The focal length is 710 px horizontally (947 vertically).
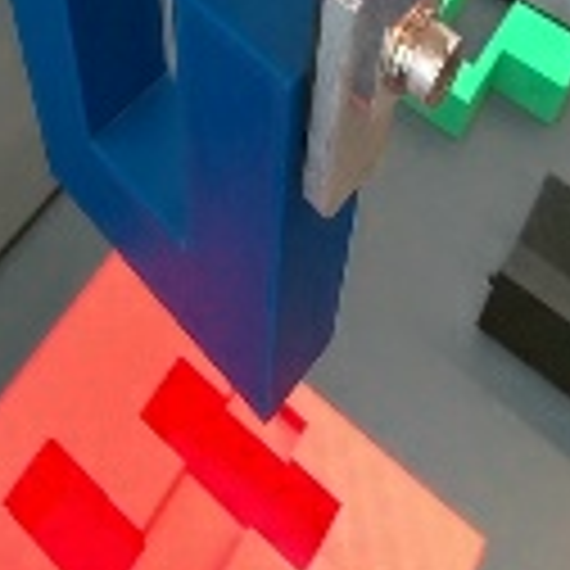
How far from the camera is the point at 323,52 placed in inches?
4.74

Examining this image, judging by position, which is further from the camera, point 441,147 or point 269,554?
point 441,147

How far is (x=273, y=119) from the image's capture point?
0.132 m

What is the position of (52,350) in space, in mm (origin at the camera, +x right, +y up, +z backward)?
(-126, -27, -377)

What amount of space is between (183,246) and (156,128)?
0.033 meters

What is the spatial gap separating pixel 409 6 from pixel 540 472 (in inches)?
14.09

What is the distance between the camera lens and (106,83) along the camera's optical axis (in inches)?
7.73

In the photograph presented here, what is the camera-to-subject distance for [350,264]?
48.0 cm

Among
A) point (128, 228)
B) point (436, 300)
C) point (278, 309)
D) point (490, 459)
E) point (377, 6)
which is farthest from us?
point (436, 300)

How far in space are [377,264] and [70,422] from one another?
22.0 centimetres

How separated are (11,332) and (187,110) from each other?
13.08 inches

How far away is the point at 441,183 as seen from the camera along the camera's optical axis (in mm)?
514

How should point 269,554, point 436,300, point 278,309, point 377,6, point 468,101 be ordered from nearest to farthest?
point 377,6, point 278,309, point 269,554, point 436,300, point 468,101

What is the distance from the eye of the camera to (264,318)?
17.4cm

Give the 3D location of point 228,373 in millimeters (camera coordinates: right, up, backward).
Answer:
(-17, -19, -209)

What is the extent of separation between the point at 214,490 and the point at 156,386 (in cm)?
5.1

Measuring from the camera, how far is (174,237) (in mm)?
193

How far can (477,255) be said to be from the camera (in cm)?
48.9

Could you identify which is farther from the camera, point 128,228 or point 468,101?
point 468,101

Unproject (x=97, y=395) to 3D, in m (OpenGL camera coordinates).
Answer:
(-0.099, -0.044, -0.368)

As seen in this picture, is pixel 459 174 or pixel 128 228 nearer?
pixel 128 228

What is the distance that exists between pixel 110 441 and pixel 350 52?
0.277m

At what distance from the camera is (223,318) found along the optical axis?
0.629 feet
